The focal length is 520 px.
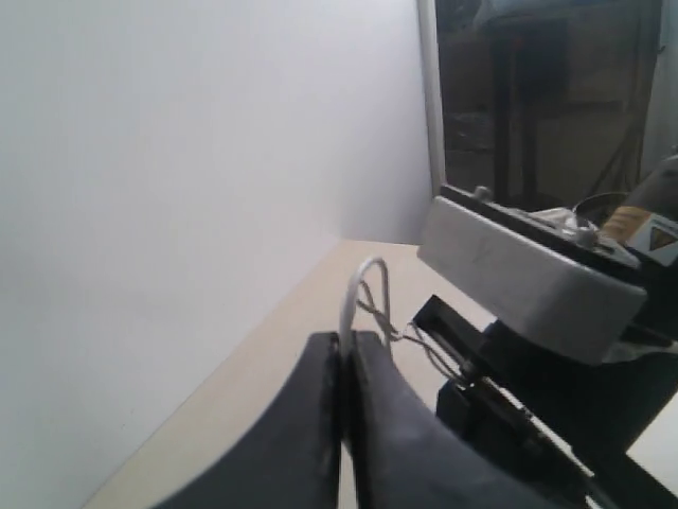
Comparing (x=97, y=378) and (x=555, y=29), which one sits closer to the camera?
(x=97, y=378)

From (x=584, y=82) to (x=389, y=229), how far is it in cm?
141.7

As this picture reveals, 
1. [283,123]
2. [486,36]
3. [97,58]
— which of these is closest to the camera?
[97,58]

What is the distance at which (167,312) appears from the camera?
0.670m

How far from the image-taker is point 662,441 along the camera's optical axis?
0.538 meters

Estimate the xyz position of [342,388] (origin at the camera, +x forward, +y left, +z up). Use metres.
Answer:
(0.104, -0.001, -0.032)

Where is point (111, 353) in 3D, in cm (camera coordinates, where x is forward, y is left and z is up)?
(60.4, 25.9, -14.1)

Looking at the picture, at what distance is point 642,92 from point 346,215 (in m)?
1.569

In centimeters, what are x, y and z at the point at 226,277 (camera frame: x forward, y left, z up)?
(76.2, 16.2, -6.8)

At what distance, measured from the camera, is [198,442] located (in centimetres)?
64.9

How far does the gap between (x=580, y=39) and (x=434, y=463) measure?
2.413 meters

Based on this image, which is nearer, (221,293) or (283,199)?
(221,293)

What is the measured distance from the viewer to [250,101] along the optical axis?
77.1 cm

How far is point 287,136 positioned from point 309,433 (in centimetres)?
80.9

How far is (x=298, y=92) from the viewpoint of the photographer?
0.874 meters

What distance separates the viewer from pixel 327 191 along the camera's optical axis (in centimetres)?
99.4

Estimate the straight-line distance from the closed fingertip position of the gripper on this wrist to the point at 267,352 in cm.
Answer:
69.3

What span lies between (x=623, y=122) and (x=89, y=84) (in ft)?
7.012

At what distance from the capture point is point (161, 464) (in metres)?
0.628

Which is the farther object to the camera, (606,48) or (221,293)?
(606,48)

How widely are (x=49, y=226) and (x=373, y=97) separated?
0.756 metres

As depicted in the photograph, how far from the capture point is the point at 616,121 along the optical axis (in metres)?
2.146

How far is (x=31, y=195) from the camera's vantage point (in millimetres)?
504

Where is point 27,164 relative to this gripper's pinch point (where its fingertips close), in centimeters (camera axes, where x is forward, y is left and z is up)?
(37.7, 29.4, 9.4)

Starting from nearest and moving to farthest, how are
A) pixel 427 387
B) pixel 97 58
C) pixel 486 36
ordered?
pixel 97 58 → pixel 427 387 → pixel 486 36

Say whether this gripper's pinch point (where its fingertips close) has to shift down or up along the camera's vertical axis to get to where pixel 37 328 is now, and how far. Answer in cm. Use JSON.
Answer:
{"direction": "down", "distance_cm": 6.5}

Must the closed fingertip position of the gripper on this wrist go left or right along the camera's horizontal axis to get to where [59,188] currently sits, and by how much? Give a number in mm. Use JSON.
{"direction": "left", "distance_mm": 280}
